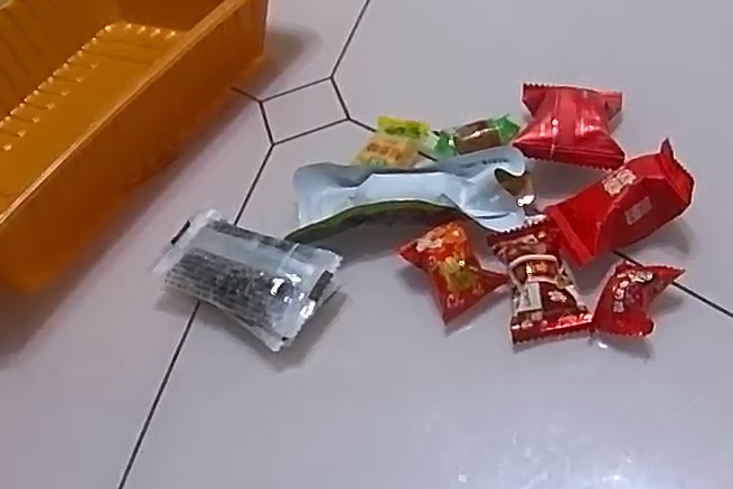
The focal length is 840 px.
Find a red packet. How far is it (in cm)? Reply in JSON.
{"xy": [644, 194], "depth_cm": 34.4}
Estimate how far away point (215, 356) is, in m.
0.37
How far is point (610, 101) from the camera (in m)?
0.41
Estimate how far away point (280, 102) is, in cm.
48.2
